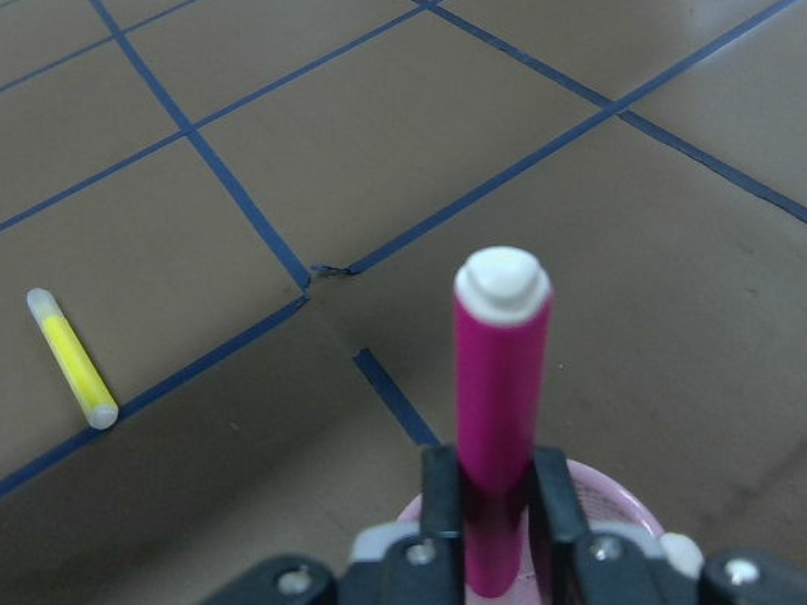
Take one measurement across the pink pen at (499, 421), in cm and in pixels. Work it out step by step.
Real size ~ 1.4 cm
Opposite edges: (458, 421), (535, 421)
Apparent size = 535 - 458 = 77 px
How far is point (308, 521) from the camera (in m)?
0.325
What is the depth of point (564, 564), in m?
0.120
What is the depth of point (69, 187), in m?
0.560
